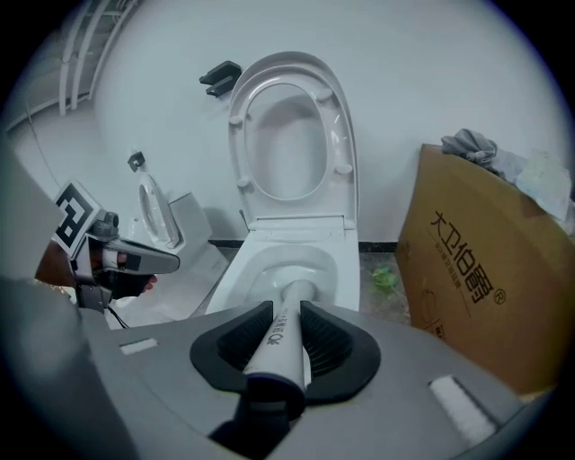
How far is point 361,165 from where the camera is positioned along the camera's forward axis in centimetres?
53.1

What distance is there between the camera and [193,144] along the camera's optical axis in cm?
63.9

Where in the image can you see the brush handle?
(286, 334)

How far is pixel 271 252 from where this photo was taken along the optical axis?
0.441 meters

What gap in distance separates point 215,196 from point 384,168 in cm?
98.9

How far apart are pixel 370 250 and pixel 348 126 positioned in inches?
29.86

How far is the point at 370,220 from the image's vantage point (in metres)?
0.680

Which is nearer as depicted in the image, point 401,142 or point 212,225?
point 401,142

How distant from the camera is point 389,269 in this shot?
2.055ft

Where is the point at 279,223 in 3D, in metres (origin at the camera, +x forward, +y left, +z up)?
(0.457, 0.025, 0.031)

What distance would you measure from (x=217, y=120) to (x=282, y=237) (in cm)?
68.8

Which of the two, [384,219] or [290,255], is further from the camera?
[384,219]

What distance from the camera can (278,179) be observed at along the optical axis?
1.418 ft

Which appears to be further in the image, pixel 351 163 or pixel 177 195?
pixel 177 195

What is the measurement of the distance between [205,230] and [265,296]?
0.597 meters

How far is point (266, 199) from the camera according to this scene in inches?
17.14

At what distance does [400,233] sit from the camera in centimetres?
66.4

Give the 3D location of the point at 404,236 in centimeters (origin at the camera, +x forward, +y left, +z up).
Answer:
(60.9, -64.1, -2.3)

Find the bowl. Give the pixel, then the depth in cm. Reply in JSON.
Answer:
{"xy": [292, 266], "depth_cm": 48.7}
